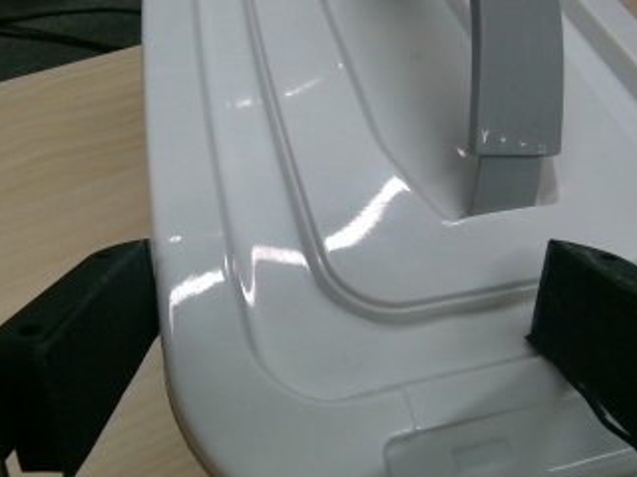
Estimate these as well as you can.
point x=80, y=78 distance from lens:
31 cm
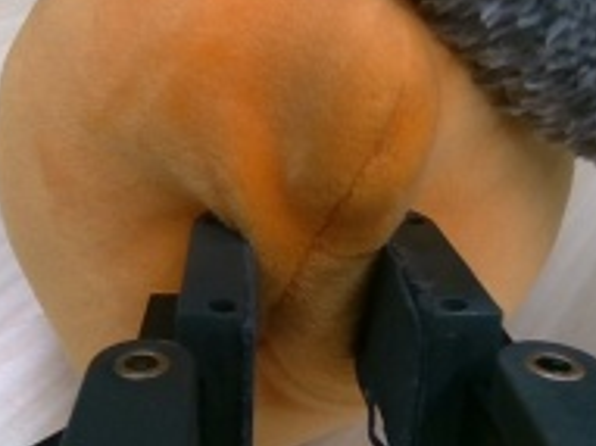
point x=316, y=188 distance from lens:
8 cm
